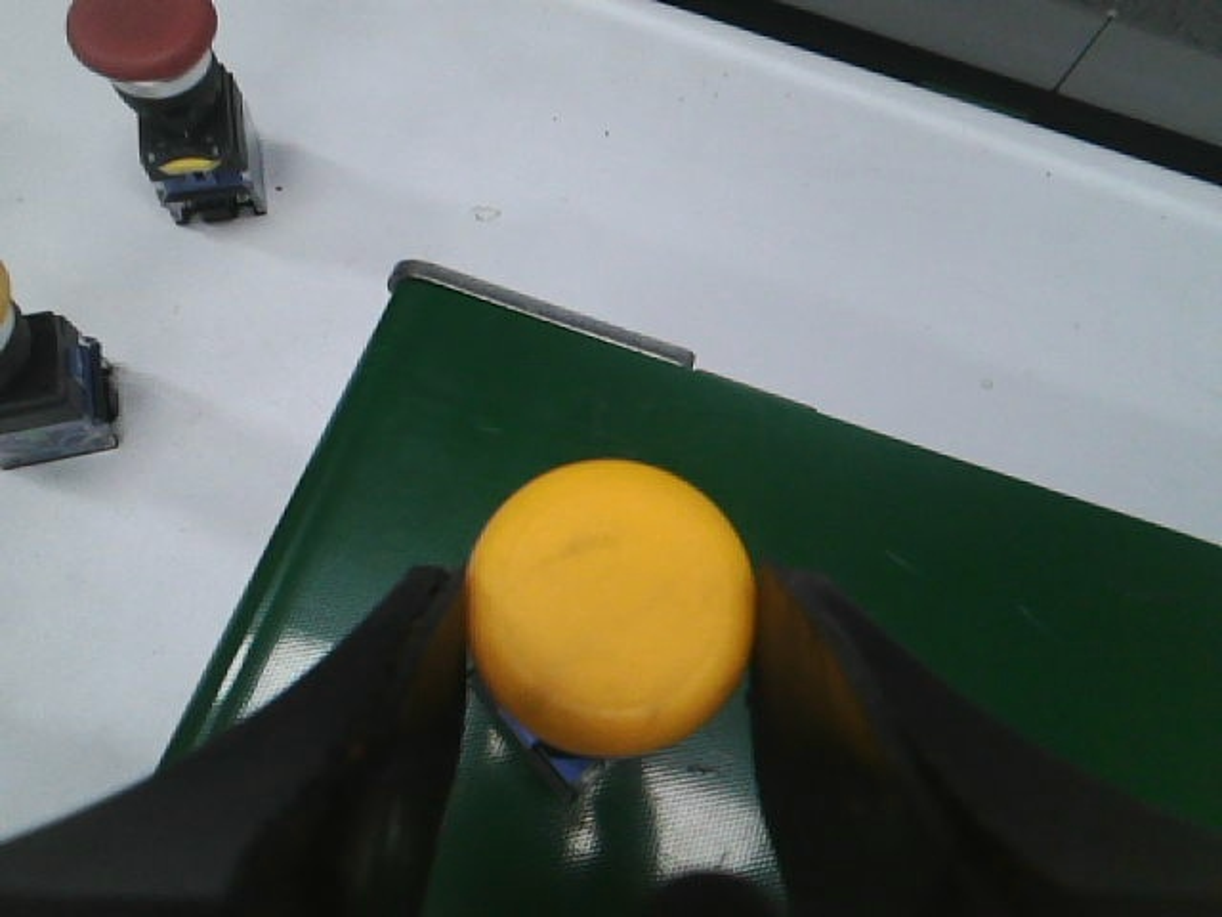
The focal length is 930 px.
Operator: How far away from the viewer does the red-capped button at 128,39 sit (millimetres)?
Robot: 247 millimetres.
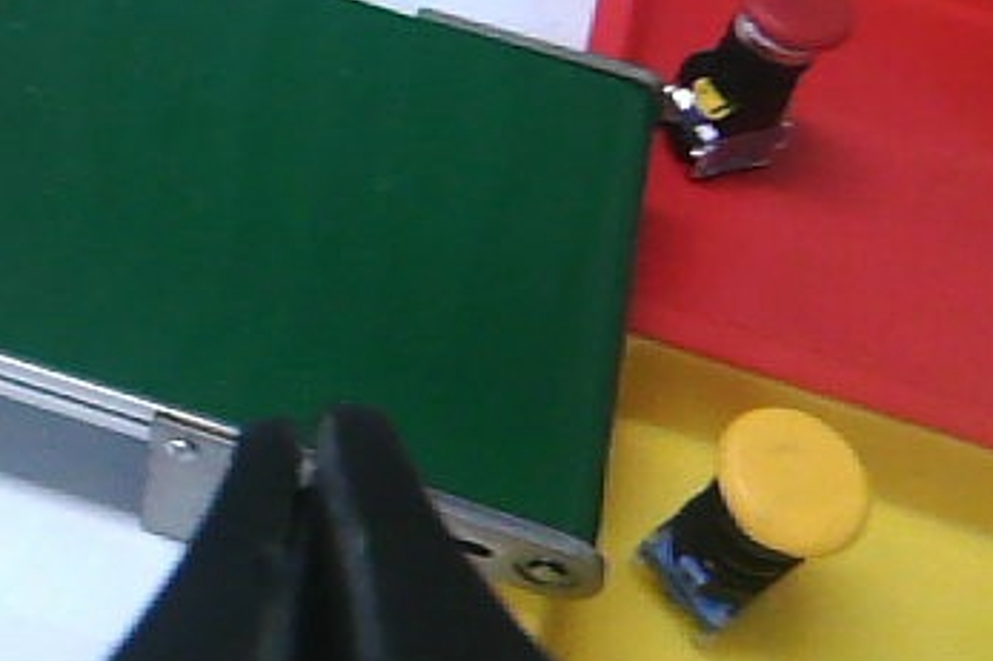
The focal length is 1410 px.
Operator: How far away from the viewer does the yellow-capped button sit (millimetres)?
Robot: 345 millimetres.
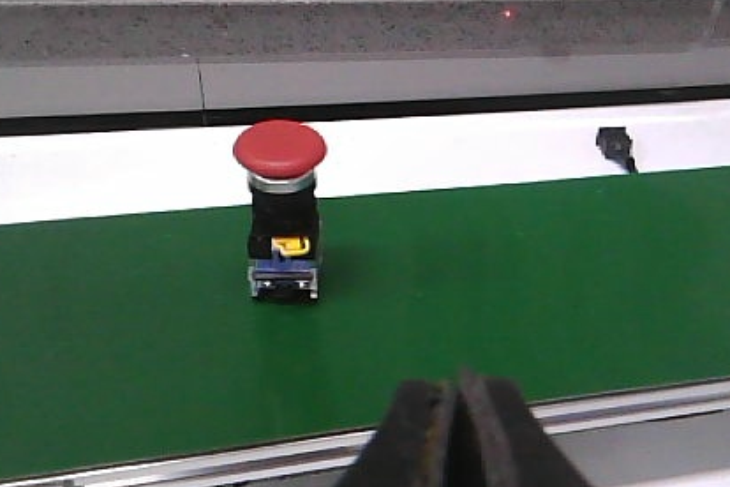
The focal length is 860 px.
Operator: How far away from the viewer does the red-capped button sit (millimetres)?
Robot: 348 millimetres.
